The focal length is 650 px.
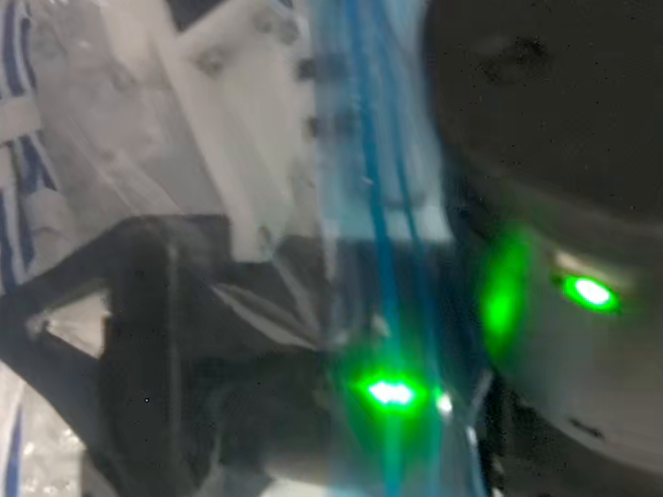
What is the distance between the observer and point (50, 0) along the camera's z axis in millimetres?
264

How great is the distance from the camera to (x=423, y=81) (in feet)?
0.239

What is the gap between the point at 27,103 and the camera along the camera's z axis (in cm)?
25.3

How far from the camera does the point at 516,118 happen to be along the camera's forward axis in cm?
6.7

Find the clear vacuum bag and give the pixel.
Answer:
(129, 151)

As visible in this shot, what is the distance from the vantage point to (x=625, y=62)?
6.7 centimetres
